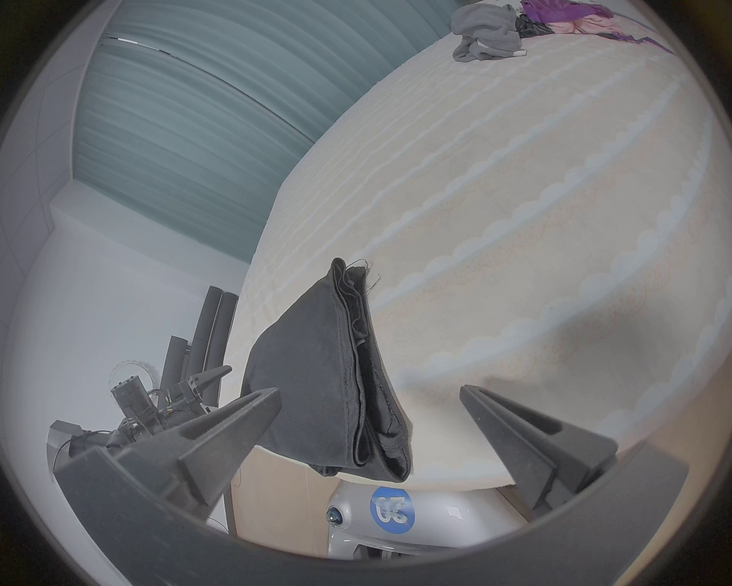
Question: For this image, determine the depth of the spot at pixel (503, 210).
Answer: It's 5.2 inches away.

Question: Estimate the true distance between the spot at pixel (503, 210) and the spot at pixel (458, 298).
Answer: The distance is about 3.3 inches.

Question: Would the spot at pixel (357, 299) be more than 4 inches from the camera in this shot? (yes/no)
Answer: Yes.

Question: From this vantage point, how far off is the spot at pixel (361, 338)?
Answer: The camera is 7.0 inches from the spot at pixel (361, 338).

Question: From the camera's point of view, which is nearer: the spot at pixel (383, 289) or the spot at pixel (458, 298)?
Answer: The spot at pixel (458, 298), it seems.

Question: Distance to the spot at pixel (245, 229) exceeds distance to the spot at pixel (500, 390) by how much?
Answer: Roughly 70.6 inches farther from the camera.

